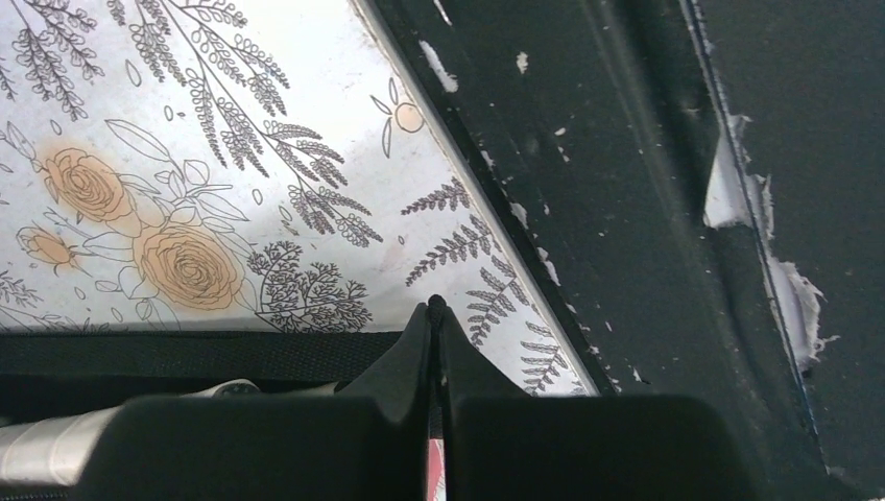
Which way would a fan aimed from the black base rail @ <626, 209> at the pale wrapped bar @ <64, 450> push the air, left or right as seen by the camera? Format: JSON
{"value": "left"}
If you subtract the horizontal image position of the black base rail @ <626, 209> from that of the pale wrapped bar @ <64, 450>, measured from the left edge, is the result positive? Format: JSON
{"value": "no"}
